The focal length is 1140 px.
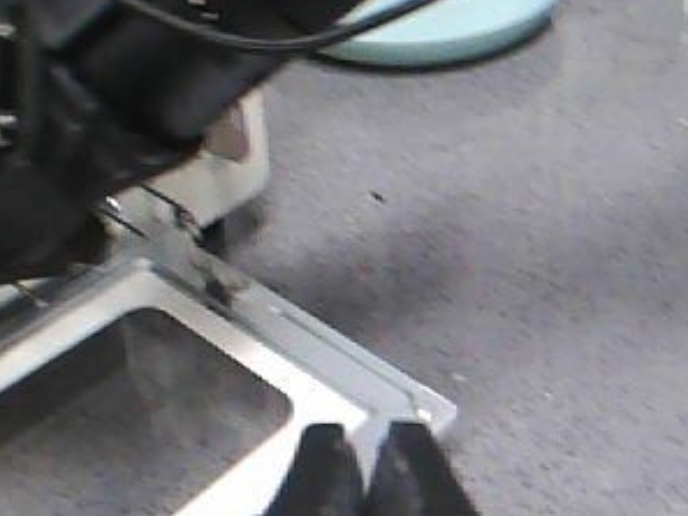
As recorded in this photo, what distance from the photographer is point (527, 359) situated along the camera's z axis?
0.45 metres

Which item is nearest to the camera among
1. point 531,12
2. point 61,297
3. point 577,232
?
point 61,297

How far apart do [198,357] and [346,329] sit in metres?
0.07

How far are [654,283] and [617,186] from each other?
7.4 centimetres

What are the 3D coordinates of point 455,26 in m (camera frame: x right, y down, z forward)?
(0.067, -0.139, 0.675)

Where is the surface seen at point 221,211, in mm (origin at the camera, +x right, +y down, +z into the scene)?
(-53, -20, 492)

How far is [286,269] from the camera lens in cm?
50.7

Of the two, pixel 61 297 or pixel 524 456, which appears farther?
pixel 61 297

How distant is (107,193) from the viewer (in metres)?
0.30

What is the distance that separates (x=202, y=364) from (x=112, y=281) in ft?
0.17

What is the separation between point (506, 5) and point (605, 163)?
175mm

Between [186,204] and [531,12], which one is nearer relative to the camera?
[186,204]

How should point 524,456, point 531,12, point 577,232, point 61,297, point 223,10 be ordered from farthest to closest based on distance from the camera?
1. point 531,12
2. point 577,232
3. point 61,297
4. point 524,456
5. point 223,10

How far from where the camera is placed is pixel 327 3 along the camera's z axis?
0.28 meters

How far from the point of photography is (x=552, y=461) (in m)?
0.41

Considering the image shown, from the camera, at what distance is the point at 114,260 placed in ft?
1.49

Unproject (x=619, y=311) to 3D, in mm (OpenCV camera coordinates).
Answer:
(113, 22, 470)

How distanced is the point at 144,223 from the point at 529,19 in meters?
0.29

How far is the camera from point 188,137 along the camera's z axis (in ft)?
0.99

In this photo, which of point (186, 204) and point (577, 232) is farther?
point (577, 232)

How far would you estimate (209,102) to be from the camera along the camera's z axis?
294 millimetres

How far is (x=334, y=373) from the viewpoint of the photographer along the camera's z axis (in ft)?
1.31

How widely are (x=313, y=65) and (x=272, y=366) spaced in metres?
0.29
